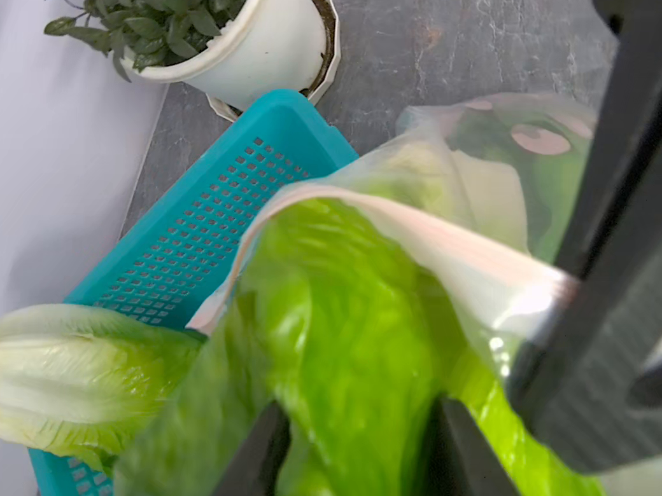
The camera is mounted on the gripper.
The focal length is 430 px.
(1) Does the TCP fall short of the cabbage located at x=66, y=376 after 30 centimeters along its heading? Write 1 for yes and 0 for no.
Solution: 0
(2) depth of the teal basket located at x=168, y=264
Answer in a sentence.
Solution: Measured from the camera, the teal basket is 38.5 centimeters away.
(3) Is the round white plastic pot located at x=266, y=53 inside 20 centimeters of the manipulator's finger tips? Write 1 for yes and 0 for no.
Solution: 0
(4) Compute the lateral displacement of the cabbage located at x=66, y=376 from the center of the fingertips. Answer in a sentence.
Solution: To line the gripper up with the cabbage located at x=66, y=376, it needs to move 21.1 centimeters to the left.
(5) From the wrist camera, does the teal basket show up left or right of the gripper? Answer in a sentence.
Solution: From the hand's current position, the teal basket is to the left.
